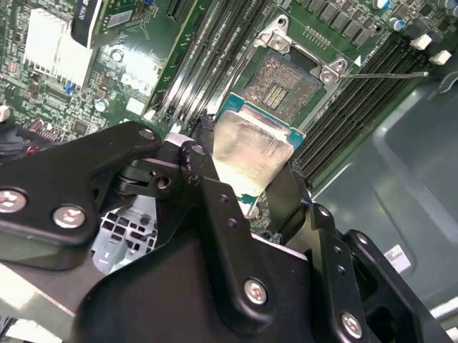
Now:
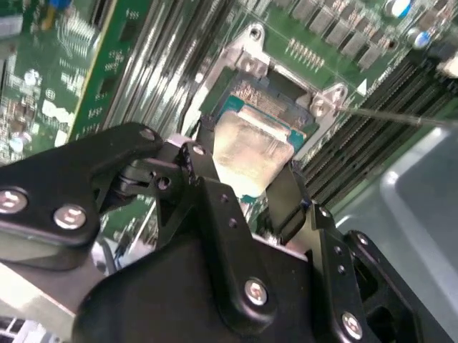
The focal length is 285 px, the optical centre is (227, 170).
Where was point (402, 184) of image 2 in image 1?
[391, 136]
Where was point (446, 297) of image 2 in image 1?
[415, 199]
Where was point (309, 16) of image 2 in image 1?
[320, 9]
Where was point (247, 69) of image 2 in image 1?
[276, 47]
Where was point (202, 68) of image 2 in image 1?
[243, 47]
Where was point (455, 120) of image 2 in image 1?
[426, 85]
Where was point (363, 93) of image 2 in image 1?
[359, 65]
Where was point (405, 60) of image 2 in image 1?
[387, 40]
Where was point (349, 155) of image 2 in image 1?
[349, 114]
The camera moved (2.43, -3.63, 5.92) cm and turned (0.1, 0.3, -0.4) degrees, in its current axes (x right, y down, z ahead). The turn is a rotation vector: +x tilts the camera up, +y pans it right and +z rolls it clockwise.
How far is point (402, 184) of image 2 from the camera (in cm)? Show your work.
In image 1: (391, 136)
Lens distortion: small
Corrected for the turn = (391, 136) rotated by (-0.1, -0.3, 0.4) degrees = (389, 138)
Disparity in y = 138 - 184 = -46 px
Pixels from centre = 138 - 170 = -32 px
Depth = (focal length · move down - pixels from centre · move ahead) / disparity = (285 · (-3.63) - (-32) · 5.92) / (-46) = (-1034.55 - (-189.44)) / (-46) = -845.11 / (-46) = 18.4 cm
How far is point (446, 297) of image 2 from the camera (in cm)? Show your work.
In image 1: (415, 199)
Lens distortion: small
Corrected for the turn = (415, 199) rotated by (-0.1, -0.3, 0.4) degrees = (413, 201)
Disparity in y = 201 - 297 = -96 px
Pixels from centre = 201 - 170 = 31 px
Depth = (focal length · move down - pixels from centre · move ahead) / disparity = (285 · (-3.63) - 31 · 5.92) / (-96) = (-1034.55 - 183.52) / (-96) = -1218.07 / (-96) = 12.7 cm
